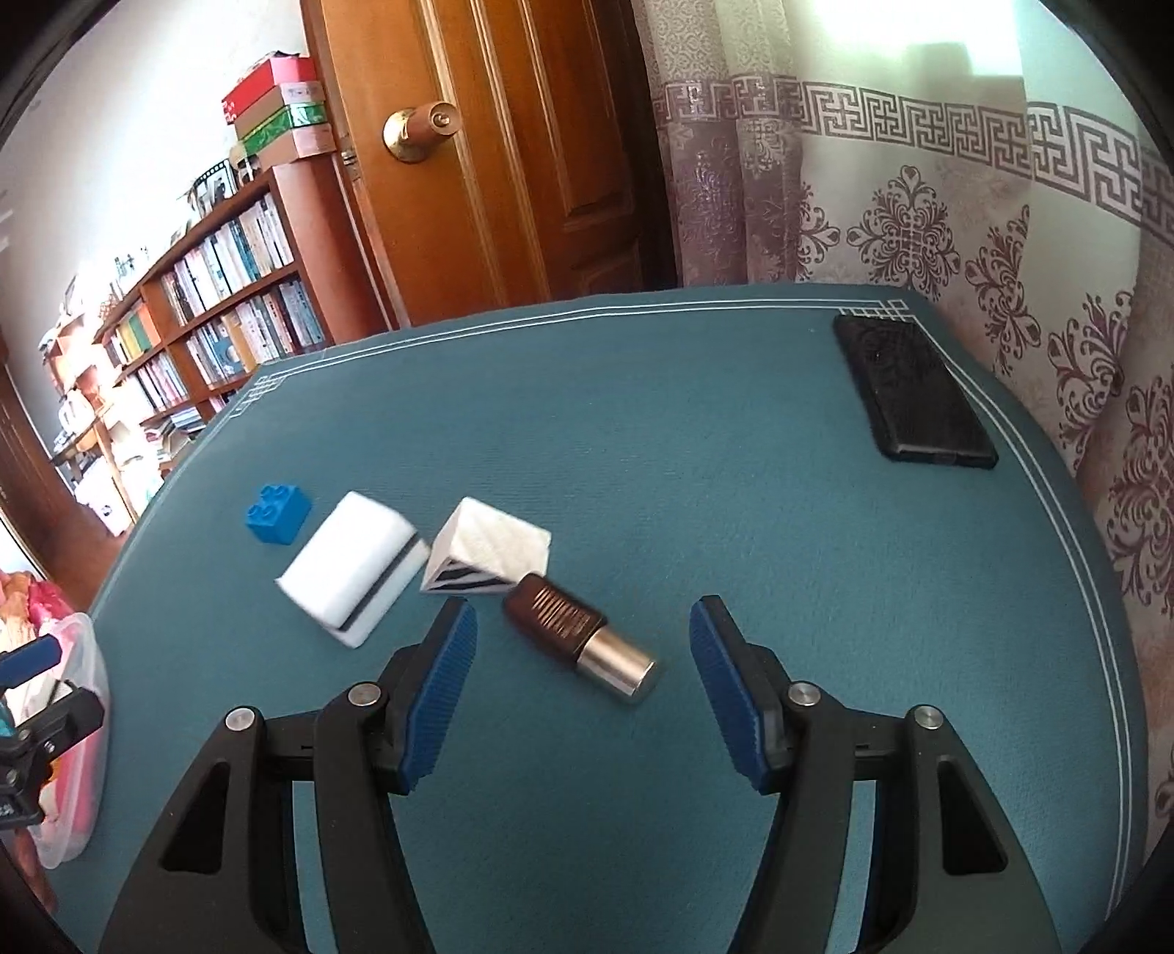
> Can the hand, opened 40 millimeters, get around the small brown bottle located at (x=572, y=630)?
yes
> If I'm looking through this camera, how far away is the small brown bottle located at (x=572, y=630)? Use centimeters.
The camera is 14.4 centimeters from the small brown bottle located at (x=572, y=630).
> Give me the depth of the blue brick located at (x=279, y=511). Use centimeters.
Looks like 21.9 centimeters.
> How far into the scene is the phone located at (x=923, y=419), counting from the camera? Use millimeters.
193 millimeters or so.
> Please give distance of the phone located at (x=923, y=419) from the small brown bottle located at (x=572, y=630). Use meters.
Approximately 0.215 meters.
